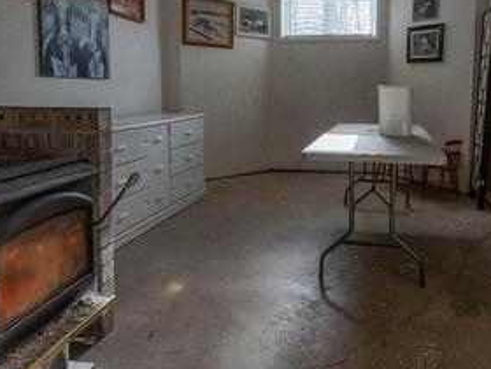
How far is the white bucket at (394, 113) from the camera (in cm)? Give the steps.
Edge pixels: (394, 85), (394, 136)
Physical size ≈ 37.2 cm
Size in the image = 136 − 85 = 51 px
Focal length ≈ 420 px
Distance from the camera = focal length × physical size ÷ size in the image = 420 × 37.2 ÷ 51 = 306.4 cm
